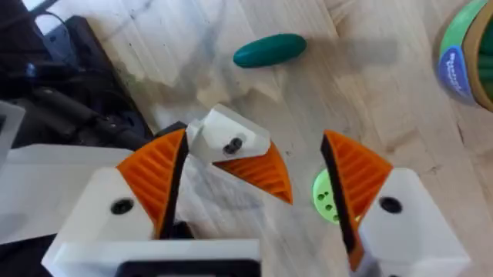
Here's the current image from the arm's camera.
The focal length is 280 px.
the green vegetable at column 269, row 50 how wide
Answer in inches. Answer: 1.3 inches
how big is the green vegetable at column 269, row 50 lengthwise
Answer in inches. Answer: 3.5 inches
